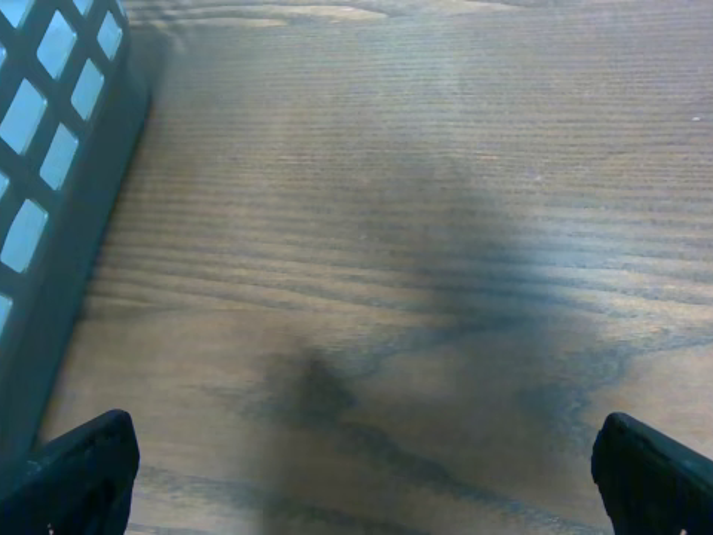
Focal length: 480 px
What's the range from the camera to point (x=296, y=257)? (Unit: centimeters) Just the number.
20.9
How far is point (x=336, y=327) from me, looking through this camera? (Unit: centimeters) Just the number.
19.2
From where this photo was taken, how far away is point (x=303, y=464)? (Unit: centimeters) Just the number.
17.2
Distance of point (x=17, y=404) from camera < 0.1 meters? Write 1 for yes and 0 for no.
0
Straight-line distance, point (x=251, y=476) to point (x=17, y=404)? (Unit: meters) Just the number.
0.091
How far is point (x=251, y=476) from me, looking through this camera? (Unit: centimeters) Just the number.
17.2
